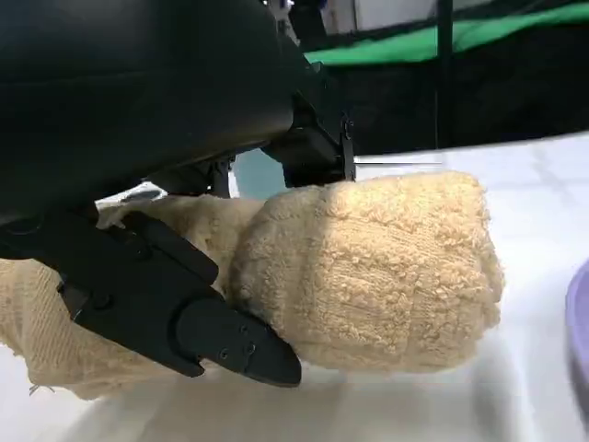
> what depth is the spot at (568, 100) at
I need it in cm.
Relative to the camera, the spot at (568, 100) sits at a depth of 56.9 centimetres.
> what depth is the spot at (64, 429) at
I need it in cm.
Relative to the camera, the spot at (64, 429) sits at a depth of 15.7 centimetres.
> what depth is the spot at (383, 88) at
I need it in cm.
Relative to the camera, the spot at (383, 88) sits at a depth of 63.4 centimetres.
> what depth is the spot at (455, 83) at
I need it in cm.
Relative to the camera, the spot at (455, 83) sits at a depth of 59.8 centimetres.
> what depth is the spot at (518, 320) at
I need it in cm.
Relative to the camera, the spot at (518, 320) sits at a depth of 16.6 centimetres.
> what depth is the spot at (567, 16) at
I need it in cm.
Relative to the camera, the spot at (567, 16) sits at a depth of 54.7 centimetres.
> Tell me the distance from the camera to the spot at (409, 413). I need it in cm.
Relative to the camera, the spot at (409, 413) sits at a depth of 13.7 centimetres.
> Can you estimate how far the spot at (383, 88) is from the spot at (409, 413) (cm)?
The estimated distance from the spot at (383, 88) to the spot at (409, 413) is 59.4 centimetres.
